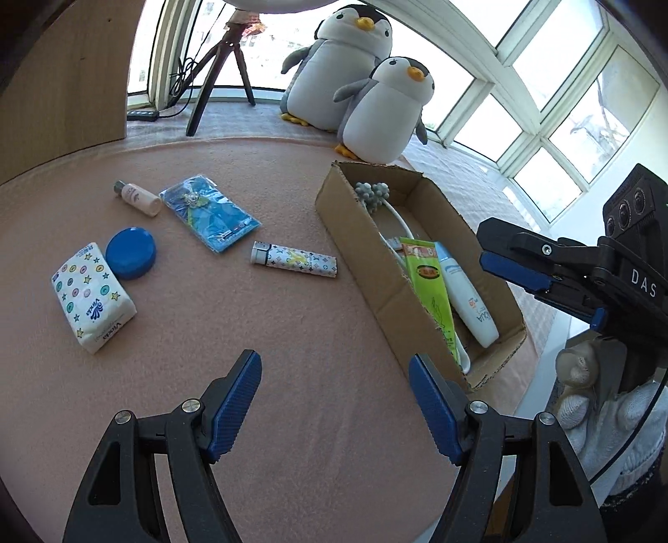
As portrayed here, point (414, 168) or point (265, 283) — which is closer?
point (265, 283)

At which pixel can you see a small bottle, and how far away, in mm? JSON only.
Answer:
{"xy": [137, 199], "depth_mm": 187}

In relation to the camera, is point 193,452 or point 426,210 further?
point 426,210

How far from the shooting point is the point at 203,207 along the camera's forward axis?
225 millimetres

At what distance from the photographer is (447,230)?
33.0cm

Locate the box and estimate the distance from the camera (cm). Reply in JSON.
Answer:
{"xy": [359, 234], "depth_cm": 23.6}

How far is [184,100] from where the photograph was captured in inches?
12.96

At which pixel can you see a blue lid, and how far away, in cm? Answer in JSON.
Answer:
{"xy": [130, 252], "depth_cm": 16.4}

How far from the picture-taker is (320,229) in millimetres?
282

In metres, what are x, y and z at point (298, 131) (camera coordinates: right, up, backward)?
(-0.068, 0.278, -0.403)

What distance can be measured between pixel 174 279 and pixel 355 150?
34.8 cm

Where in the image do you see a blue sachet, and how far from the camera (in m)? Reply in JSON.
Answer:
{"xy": [210, 213], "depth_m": 0.226}

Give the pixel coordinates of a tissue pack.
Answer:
(91, 298)

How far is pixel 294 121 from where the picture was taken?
419mm

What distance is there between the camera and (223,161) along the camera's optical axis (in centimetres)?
28.4

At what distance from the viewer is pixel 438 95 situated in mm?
629

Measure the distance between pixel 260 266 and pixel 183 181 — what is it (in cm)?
13.8

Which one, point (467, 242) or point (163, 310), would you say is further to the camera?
point (467, 242)

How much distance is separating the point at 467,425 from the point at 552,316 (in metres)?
0.641

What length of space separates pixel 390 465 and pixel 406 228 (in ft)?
0.811

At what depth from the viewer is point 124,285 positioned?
16.0cm

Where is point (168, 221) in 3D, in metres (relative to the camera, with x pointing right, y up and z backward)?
(-0.164, 0.063, -0.208)

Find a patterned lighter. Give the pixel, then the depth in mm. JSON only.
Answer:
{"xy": [294, 260], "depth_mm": 231}
